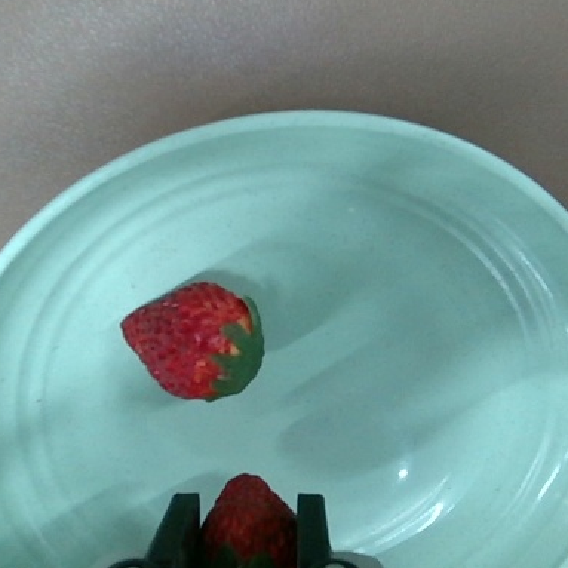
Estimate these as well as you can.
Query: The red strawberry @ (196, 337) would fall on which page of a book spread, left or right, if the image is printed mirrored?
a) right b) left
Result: a
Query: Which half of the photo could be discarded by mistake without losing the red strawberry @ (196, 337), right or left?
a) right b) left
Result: a
